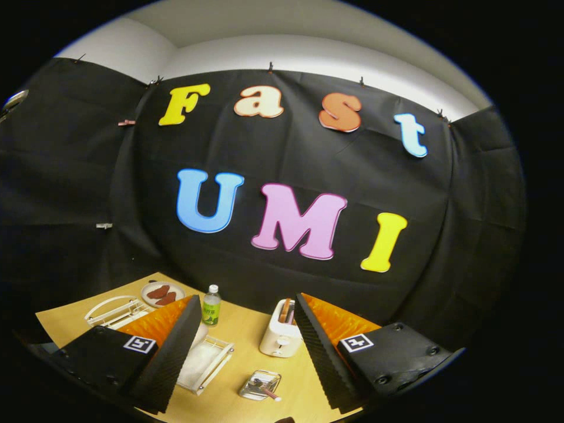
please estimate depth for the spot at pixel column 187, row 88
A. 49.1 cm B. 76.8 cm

B. 76.8 cm

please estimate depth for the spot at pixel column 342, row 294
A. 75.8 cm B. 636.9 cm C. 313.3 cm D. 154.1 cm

A. 75.8 cm

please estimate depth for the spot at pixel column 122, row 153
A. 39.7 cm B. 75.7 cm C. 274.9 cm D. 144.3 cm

B. 75.7 cm

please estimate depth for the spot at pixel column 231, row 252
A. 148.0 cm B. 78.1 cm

B. 78.1 cm

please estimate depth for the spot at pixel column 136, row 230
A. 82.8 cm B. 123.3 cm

A. 82.8 cm

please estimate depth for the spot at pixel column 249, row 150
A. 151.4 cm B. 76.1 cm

B. 76.1 cm

